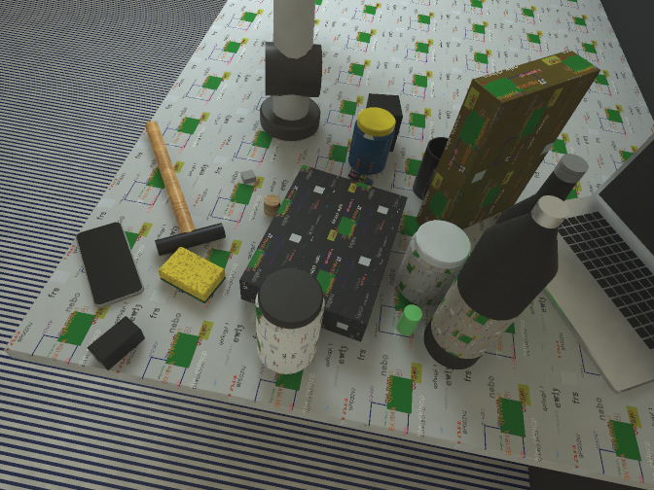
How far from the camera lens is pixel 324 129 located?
0.974 metres

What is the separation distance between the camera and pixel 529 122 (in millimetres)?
666

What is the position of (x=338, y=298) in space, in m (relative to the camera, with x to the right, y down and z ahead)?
(0.016, 0.078, 0.662)

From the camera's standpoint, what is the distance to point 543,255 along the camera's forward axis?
0.477m

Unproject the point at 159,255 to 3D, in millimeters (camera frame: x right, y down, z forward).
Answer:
(-270, 16, 728)

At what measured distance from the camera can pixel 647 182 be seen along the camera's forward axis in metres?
0.826

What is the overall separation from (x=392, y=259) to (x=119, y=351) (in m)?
0.447

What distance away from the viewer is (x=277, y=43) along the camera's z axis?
0.826 metres

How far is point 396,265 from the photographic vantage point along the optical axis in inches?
30.65

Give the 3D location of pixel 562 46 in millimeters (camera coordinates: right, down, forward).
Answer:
(659, -559, 1299)

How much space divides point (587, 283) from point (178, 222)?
697 mm

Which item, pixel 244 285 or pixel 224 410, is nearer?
pixel 244 285

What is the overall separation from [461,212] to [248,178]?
38.7 cm

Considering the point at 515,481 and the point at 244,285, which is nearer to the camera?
the point at 244,285

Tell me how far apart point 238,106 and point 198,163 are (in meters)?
0.195

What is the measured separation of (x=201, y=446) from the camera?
1320 millimetres

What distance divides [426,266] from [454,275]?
1.82 inches

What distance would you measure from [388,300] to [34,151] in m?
1.892

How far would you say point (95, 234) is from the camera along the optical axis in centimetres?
74.1

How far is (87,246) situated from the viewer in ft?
2.382
